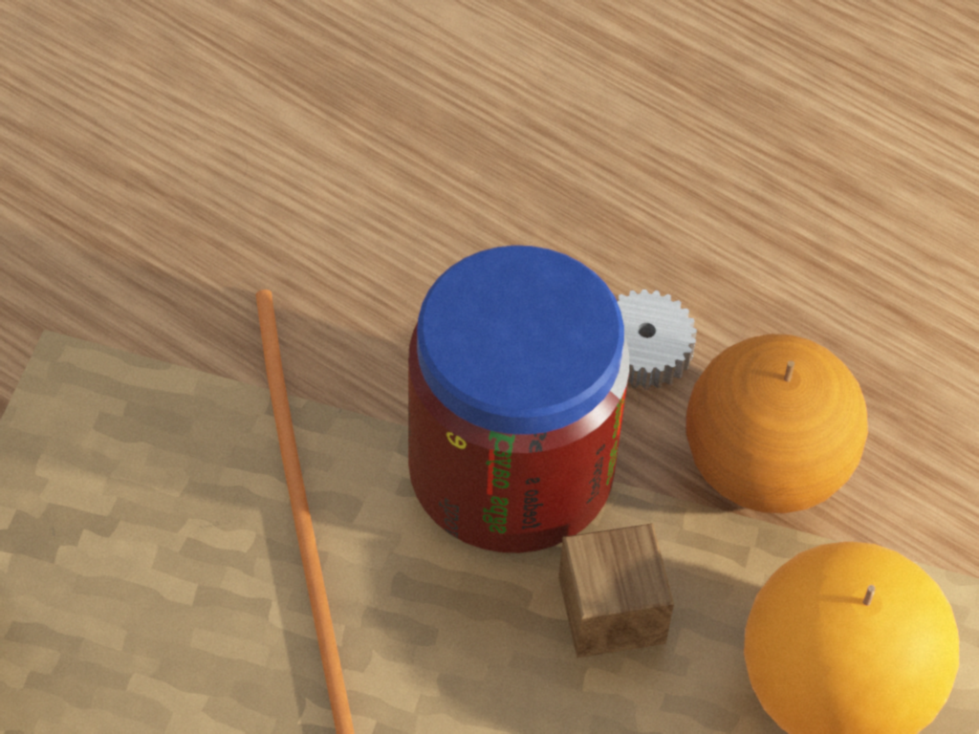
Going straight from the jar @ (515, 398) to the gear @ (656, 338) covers 131 millimetres.
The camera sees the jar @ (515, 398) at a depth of 804 millimetres.
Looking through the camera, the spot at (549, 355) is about 813 millimetres away.
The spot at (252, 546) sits 881 millimetres from the camera.
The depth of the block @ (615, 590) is 838 millimetres.
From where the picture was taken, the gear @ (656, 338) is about 921 millimetres away.
